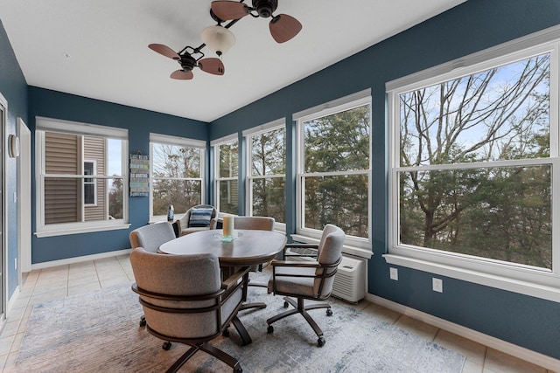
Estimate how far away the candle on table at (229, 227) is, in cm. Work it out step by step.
Endpoints: (228, 215), (228, 237)
True size ≈ 21.4 cm
Apparent size = 237 - 215 = 22 px
Focal length ≈ 250 px
Distance = focal length × true size / apparent size = 250 × 21.4 / 22 = 243.2 cm
